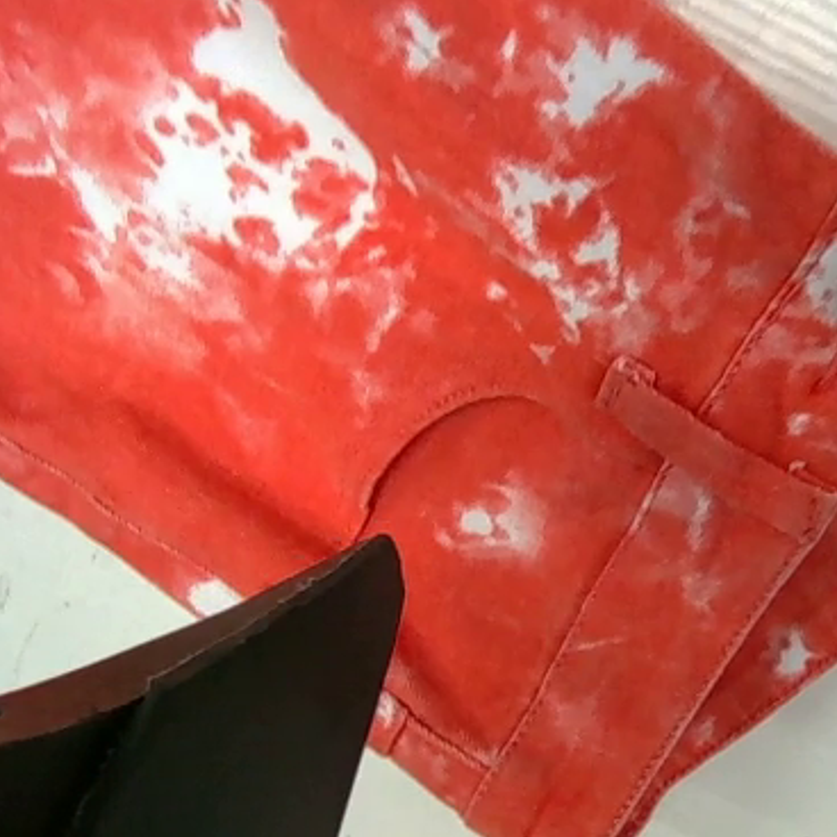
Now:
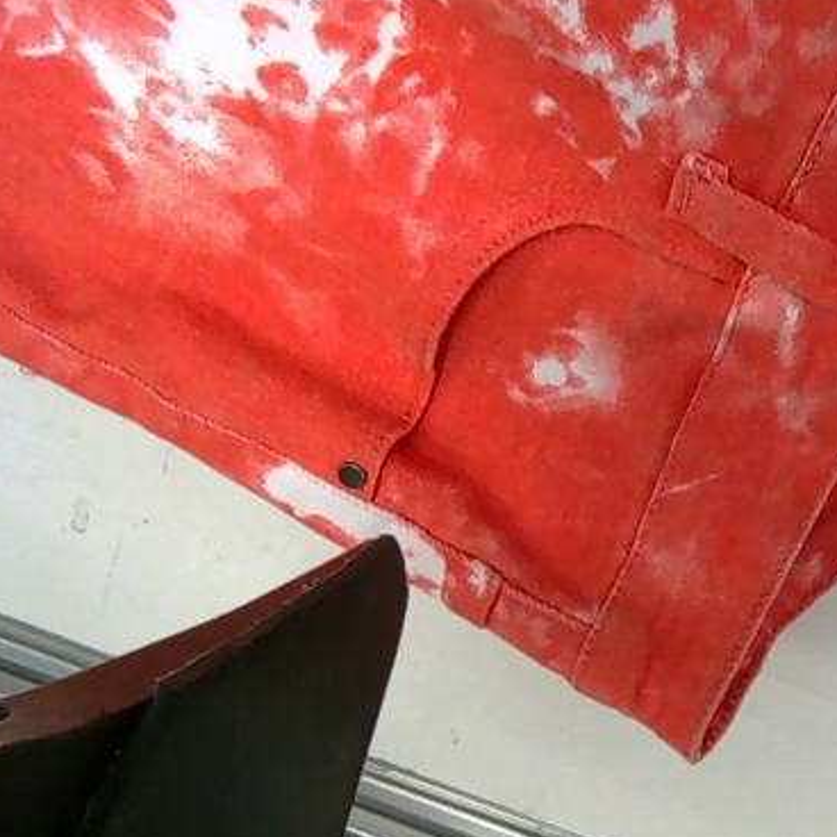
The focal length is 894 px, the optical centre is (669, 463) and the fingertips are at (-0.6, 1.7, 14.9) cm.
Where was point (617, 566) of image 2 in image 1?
[520, 712]
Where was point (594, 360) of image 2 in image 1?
[520, 517]
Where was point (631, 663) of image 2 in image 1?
[523, 807]
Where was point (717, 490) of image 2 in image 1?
[621, 653]
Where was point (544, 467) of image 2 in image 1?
[462, 609]
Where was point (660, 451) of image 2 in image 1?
[571, 610]
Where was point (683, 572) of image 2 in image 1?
[582, 725]
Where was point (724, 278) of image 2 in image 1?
[644, 465]
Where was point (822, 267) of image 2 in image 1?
[732, 469]
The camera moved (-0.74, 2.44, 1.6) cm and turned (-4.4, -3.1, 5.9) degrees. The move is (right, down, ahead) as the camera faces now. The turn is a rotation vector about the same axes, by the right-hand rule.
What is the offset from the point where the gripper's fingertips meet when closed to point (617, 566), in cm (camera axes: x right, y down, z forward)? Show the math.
Same point in image 1: (520, 712)
Lens distortion: small
Corrected for the turn = (520, 712) rotated by (4.4, 3.1, -5.9) degrees = (594, 649)
Shift in y = 649 - 566 = 83 px
Pixels from centre = 649 - 463 = 186 px
Depth = (focal length · move down - pixels from centre · move ahead) / shift = (894 · 2.44 - 186 · 1.6) / 83 = (2181.36 - 297.6) / 83 = 1883.76 / 83 = 22.7 cm
Right of the camera = (x - centre x) · depth / focal length = (617 - 669) · 22.7 / 894 = -1.3 cm
Down from the camera = (y - centre y) · depth / focal length = (566 - 463) · 22.7 / 894 = 2.6 cm
Offset = (right, down, depth) - fingertips = (-1.3, 2.6, 22.7) - (-0.6, 1.7, 14.9) = (-0.7, 0.9, 7.8) cm
Between the fingers? no
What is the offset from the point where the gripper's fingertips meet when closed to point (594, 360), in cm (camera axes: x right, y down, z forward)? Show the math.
Same point in image 1: (520, 517)
Lens distortion: small
Corrected for the turn = (520, 517) rotated by (4.4, 3.1, -5.9) degrees = (572, 461)
Shift in y = 461 - 360 = 101 px
Pixels from centre = 461 - 463 = -2 px
Depth = (focal length · move down - pixels from centre · move ahead) / shift = (894 · 2.44 - (-2) · 1.6) / 101 = (2181.36 - (-3.2)) / 101 = 2184.56 / 101 = 21.6 cm
Right of the camera = (x - centre x) · depth / focal length = (594 - 669) · 21.6 / 894 = -1.8 cm
Down from the camera = (y - centre y) · depth / focal length = (360 - 463) · 21.6 / 894 = -2.5 cm
Offset = (right, down, depth) - fingertips = (-1.8, -2.5, 21.6) - (-0.6, 1.7, 14.9) = (-1.2, -4.2, 6.7) cm
Between the fingers? no
